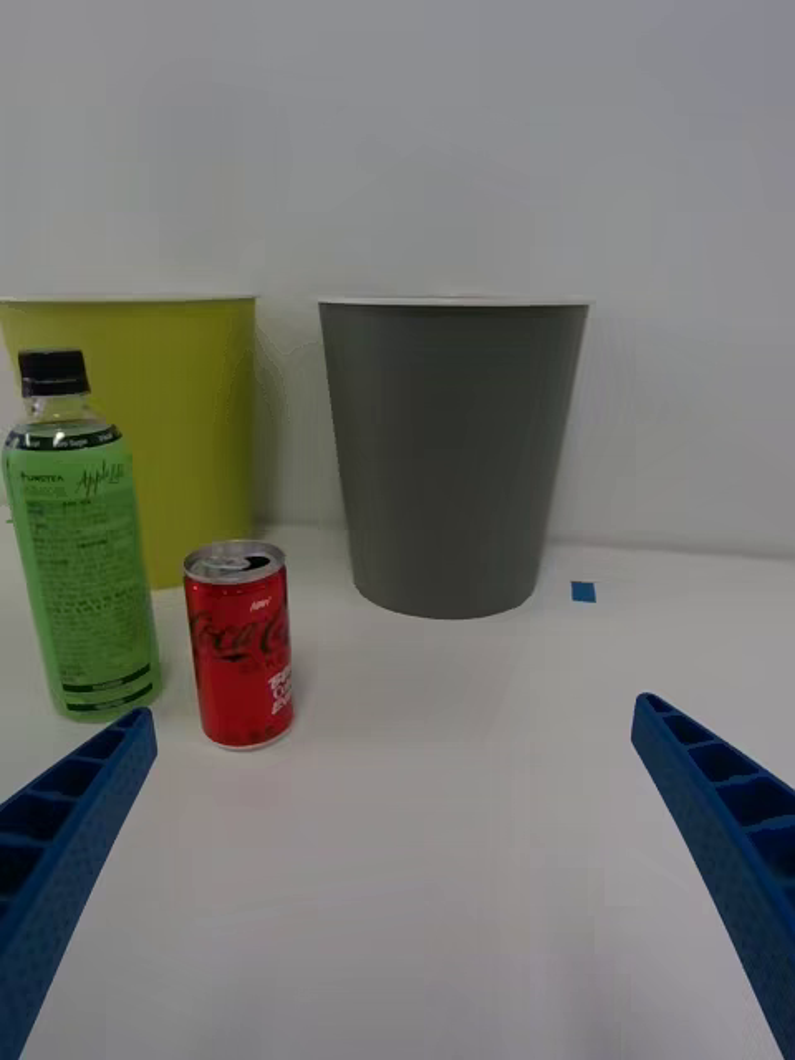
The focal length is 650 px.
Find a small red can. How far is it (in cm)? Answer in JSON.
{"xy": [242, 650], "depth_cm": 32.9}
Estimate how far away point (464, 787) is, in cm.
33.2
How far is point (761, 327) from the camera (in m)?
0.547
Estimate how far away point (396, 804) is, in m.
0.320
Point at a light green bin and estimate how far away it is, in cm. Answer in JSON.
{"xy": [174, 433], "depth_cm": 49.1}
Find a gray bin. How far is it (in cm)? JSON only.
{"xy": [449, 454], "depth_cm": 44.1}
